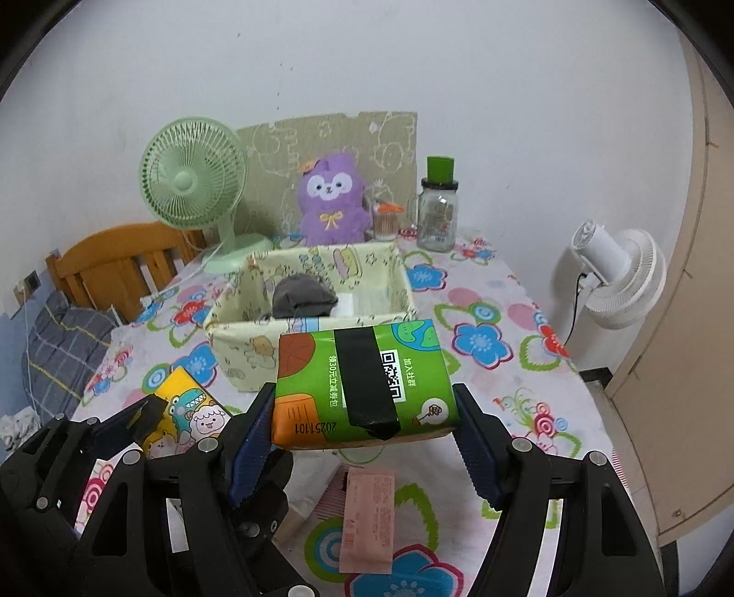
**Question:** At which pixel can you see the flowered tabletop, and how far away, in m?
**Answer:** (495,330), 0.35 m

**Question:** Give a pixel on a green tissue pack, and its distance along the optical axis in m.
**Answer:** (363,380), 0.11 m

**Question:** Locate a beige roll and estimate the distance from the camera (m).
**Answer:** Can't see any beige roll

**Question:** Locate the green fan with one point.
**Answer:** (193,178)

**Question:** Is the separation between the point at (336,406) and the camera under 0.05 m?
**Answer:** No

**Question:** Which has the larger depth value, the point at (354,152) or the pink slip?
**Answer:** The point at (354,152)

